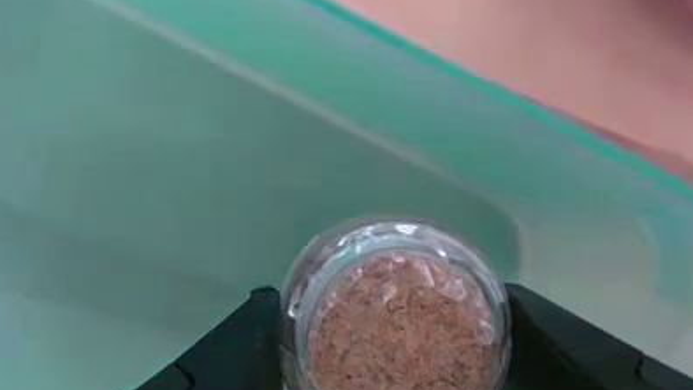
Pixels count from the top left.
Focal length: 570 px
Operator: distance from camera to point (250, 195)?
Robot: 14.8 centimetres
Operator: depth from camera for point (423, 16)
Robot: 15.1 centimetres
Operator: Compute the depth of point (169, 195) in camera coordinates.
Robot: 14.7 centimetres
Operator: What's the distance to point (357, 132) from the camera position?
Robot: 14.9 centimetres
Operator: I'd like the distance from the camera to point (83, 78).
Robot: 14.5 centimetres
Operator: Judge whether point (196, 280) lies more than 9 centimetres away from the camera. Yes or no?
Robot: yes
